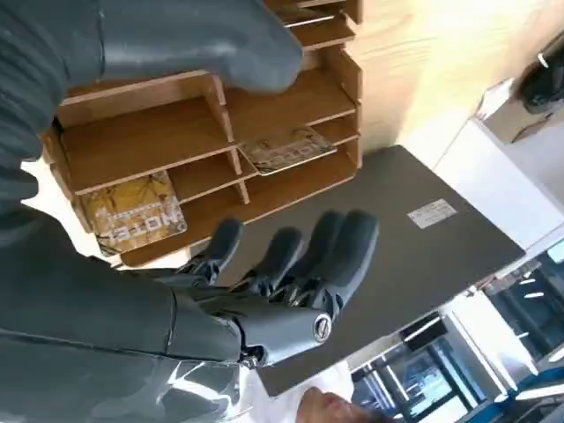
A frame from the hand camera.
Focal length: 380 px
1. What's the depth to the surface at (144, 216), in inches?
About 9.7 inches from the camera.
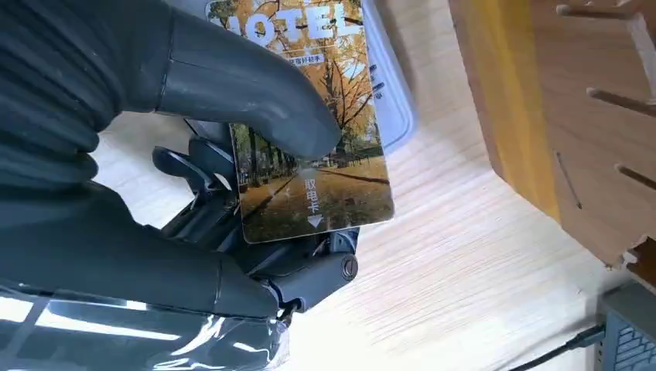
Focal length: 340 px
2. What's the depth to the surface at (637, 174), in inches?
About 4.6 inches from the camera.
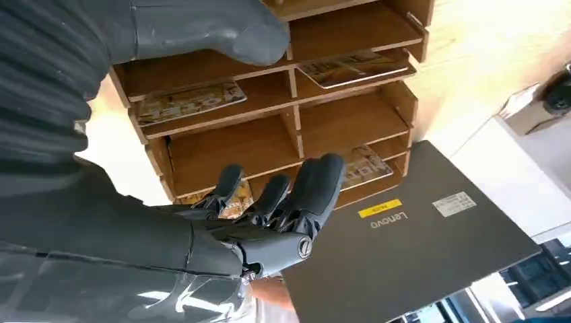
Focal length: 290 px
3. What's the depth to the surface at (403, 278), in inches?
About 14.7 inches from the camera.
